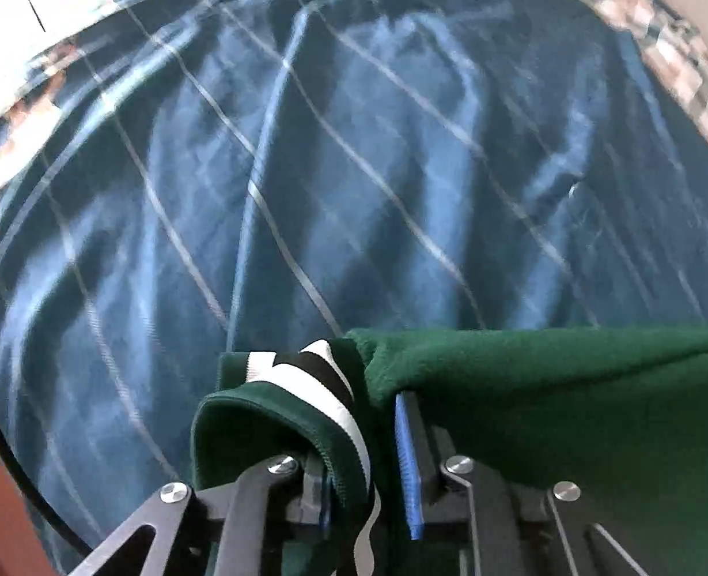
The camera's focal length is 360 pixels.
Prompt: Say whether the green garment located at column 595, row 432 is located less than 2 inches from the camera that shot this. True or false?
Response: False.

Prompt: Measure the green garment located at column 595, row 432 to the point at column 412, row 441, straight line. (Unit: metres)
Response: Just about 0.105 metres.

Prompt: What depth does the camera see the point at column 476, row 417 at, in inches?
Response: Close to 4.8 inches.

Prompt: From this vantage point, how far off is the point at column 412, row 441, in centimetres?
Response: About 8.7 centimetres.

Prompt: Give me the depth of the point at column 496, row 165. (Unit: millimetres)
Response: 196 millimetres from the camera.

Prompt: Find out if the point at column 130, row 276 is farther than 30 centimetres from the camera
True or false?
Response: False.

